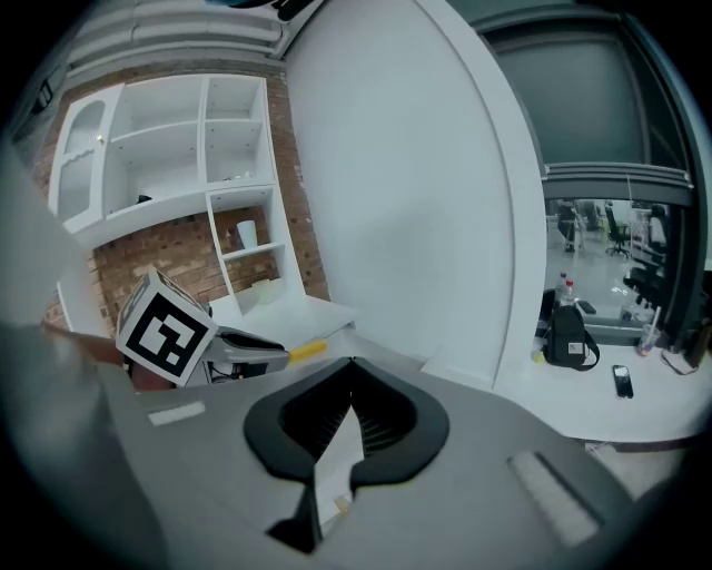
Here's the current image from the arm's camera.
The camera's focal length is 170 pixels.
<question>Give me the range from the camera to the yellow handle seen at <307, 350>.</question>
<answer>248 mm</answer>
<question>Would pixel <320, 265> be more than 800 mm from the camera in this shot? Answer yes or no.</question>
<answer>yes</answer>
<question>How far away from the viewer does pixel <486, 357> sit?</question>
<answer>537 mm</answer>
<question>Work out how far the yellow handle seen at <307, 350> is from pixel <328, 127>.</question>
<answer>1047 mm</answer>
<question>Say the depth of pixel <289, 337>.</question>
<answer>418 mm</answer>
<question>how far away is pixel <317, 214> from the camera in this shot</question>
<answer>1023 mm</answer>
